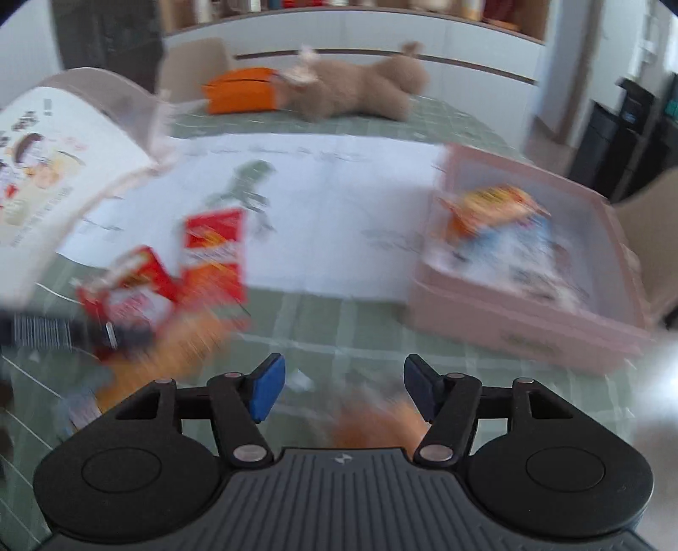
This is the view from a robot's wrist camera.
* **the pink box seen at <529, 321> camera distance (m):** 0.183
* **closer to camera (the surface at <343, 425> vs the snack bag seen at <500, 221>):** surface at <343, 425>
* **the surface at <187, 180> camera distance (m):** 0.370
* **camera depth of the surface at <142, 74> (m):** 1.055
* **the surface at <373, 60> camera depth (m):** 1.018
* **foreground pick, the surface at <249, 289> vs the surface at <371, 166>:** surface at <249, 289>
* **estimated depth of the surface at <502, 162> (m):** 0.288
